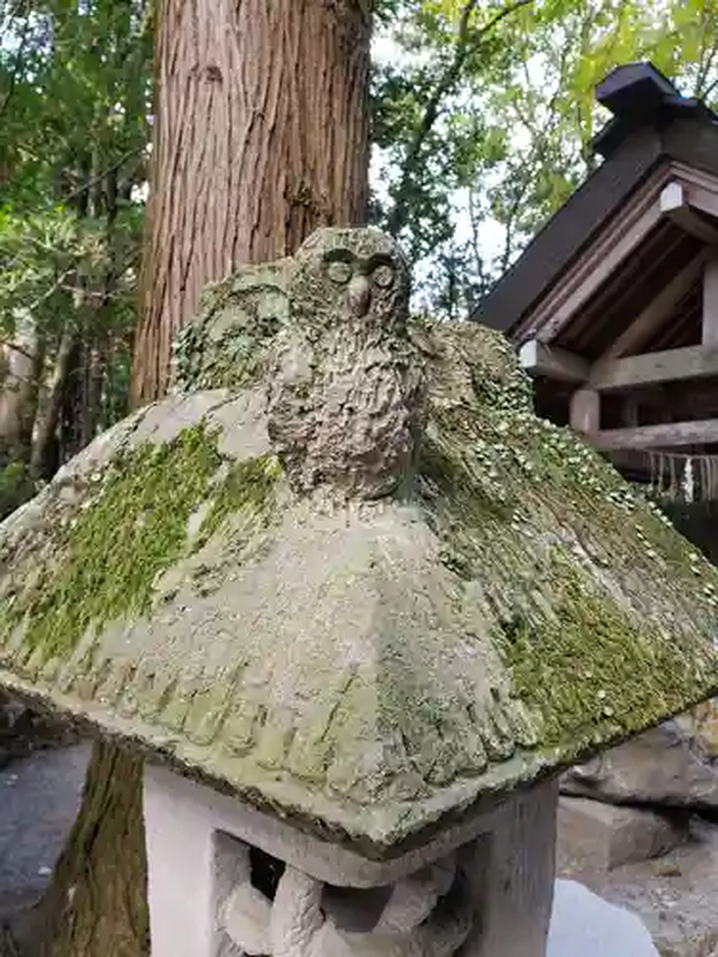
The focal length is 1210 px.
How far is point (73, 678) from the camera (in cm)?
126.2
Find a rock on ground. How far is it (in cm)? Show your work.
Location: (619, 833)
Endpoints: (560, 827), (688, 835)
Size in the image = √((688 - 560)² + (835 - 827)²) = 128 px
Physical size ≈ 31.9 cm
Distance = focal length · physical size / size in the image = 1210 · 31.9 / 128 = 301.6 cm
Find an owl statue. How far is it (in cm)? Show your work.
Location: (347, 368)
Endpoints: (345, 492), (349, 230)
Size in the image = √((349 - 345)² + (492 - 230)²) = 262 px
Physical size ≈ 26.3 cm
Distance = focal length · physical size / size in the image = 1210 · 26.3 / 262 = 121.5 cm
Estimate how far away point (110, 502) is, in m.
1.381
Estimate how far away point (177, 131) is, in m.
1.944
